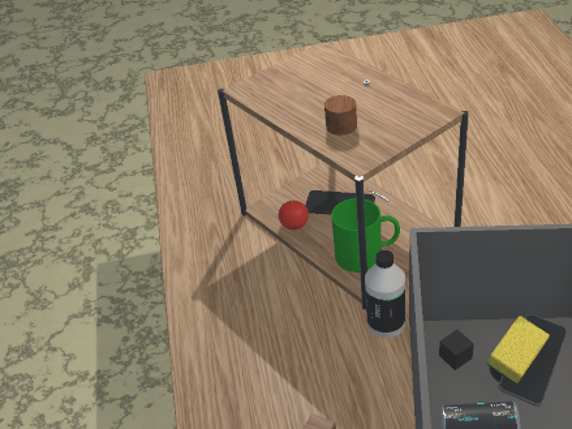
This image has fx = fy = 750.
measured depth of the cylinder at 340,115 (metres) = 1.24
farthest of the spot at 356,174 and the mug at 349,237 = mug at 349,237
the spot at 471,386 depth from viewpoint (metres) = 1.21
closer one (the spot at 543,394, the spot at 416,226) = spot at 543,394
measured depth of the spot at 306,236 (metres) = 1.51
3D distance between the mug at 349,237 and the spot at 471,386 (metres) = 0.34
